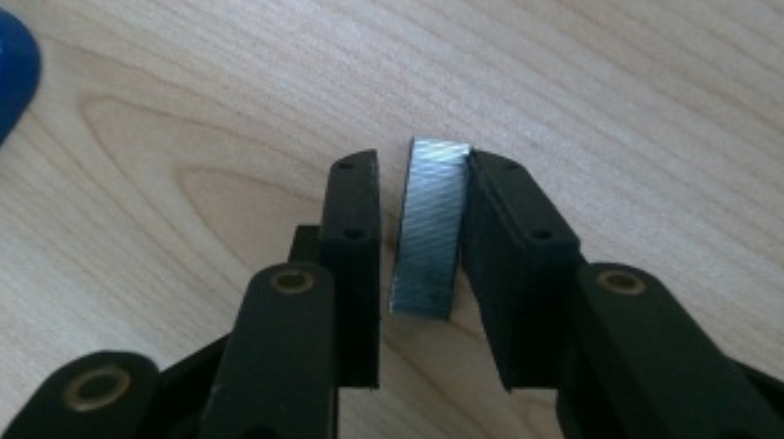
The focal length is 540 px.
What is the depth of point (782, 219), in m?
0.111
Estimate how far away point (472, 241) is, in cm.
9.2
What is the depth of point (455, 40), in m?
0.118
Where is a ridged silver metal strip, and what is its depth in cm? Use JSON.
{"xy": [430, 229], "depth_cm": 9.5}
